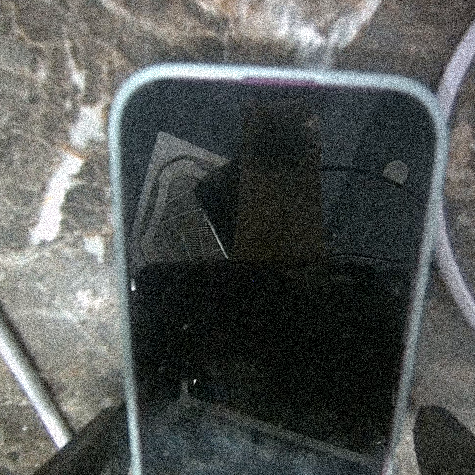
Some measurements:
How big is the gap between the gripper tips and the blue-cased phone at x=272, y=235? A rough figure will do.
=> From the end effector fingertips to the blue-cased phone at x=272, y=235 it is 52 mm.
